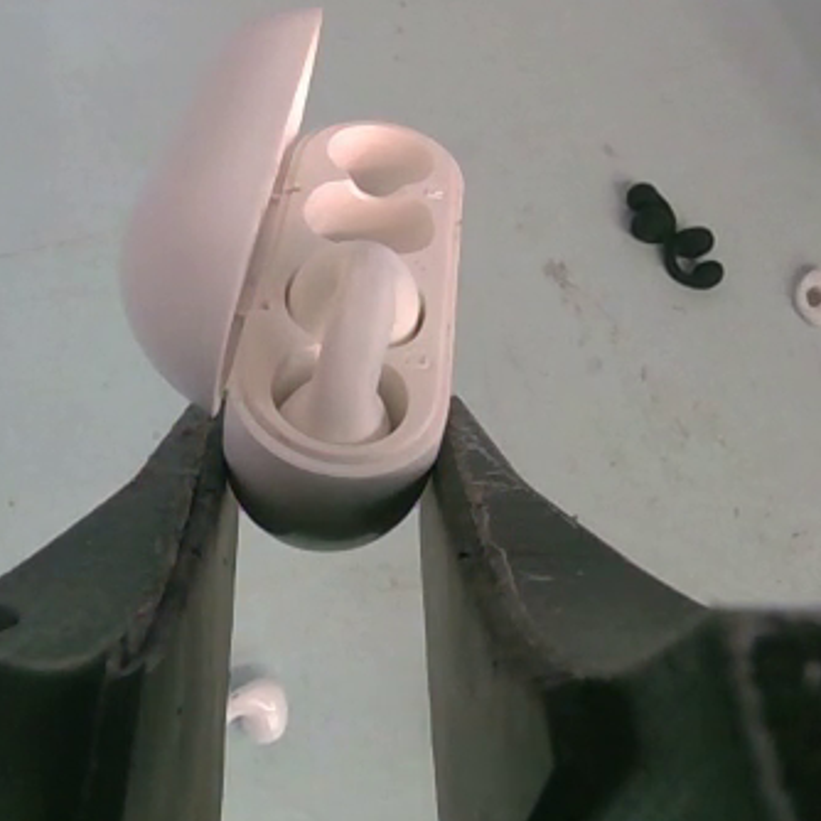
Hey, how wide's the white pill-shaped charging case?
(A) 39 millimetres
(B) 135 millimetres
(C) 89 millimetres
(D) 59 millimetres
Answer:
A
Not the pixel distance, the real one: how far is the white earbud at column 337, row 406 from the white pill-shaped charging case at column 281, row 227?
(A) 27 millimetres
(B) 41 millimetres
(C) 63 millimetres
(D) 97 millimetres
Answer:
A
